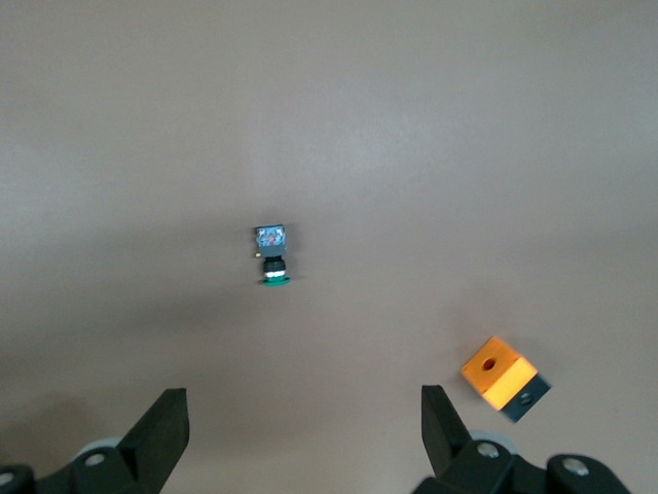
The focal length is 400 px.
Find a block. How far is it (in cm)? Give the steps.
Location: (506, 380)
Edge pixels: (485, 398), (524, 358)
Span in pixels = sqrt((524 - 485)^2 + (398 - 358)^2) = 56 px
Real span: about 7.2 cm
Depth = focal length * real span / span in pixels = 400 * 7.2 / 56 = 51.4 cm
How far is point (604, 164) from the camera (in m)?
0.557
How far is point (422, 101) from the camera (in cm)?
52.1
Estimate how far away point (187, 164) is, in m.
0.510
